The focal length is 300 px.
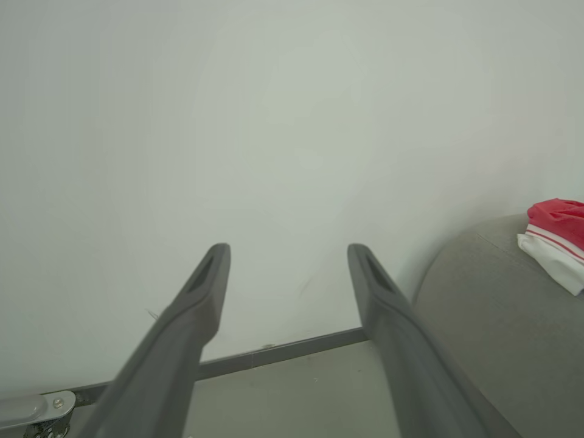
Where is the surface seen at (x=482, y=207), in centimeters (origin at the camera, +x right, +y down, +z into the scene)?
(39.1, -2.4, 60.4)

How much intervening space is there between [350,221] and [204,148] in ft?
0.894

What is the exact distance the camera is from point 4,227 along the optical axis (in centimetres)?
36.3

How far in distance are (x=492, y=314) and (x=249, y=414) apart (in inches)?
17.44

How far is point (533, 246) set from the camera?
41.7 cm

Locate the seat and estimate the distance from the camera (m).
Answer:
(514, 341), 0.421 m

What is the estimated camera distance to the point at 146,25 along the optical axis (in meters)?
0.314

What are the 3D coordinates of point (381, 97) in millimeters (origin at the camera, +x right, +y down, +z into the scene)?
(130, -178, 429)

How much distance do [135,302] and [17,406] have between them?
238mm

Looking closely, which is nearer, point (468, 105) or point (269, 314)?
point (468, 105)

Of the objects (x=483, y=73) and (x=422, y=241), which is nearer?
(x=483, y=73)

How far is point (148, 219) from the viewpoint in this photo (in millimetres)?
417

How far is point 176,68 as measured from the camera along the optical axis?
34.1 cm

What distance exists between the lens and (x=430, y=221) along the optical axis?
580mm

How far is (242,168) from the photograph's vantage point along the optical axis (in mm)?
421

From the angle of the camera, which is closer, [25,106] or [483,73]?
[25,106]

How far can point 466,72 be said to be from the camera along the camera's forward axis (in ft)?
1.469

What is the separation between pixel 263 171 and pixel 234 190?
0.050 m
